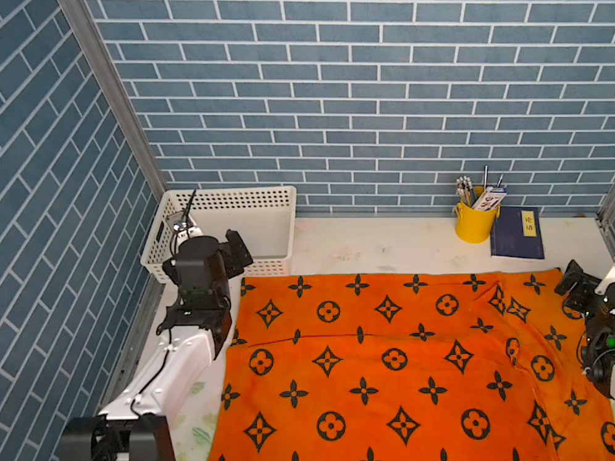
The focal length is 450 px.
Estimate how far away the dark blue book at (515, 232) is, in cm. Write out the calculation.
Actual span ≈ 14.2 cm
Edges: (488, 232), (542, 232)
Apparent span = 542 - 488 = 54 px
Distance = focal length × actual span / apparent span = 450 × 14.2 / 54 = 118.3 cm
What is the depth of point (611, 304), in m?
0.682
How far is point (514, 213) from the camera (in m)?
1.234
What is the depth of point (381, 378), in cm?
93.5
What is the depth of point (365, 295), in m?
1.067
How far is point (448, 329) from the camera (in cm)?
99.5
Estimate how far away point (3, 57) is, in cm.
69.3
